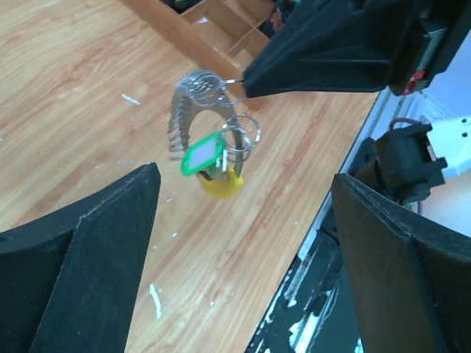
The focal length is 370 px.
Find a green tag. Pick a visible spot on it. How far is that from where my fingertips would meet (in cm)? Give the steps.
Where the fingertips would meet: pixel (243, 178), depth ≈ 14.9 cm
Green tag: pixel (203, 155), depth ≈ 22.7 cm
Ahead = object depth − fingertip depth = 22.7 − 14.9 = 7.8 cm
Right of the fingertips ≈ -2.5 cm
Down from the fingertips ≈ -0.5 cm
Distance = √(ahead² + right² + down²) = √(7.8² + (-2.5)² + (-0.5)²) = 8.2 cm
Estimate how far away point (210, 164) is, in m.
0.23
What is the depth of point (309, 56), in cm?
19.3
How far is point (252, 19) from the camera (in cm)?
63.5
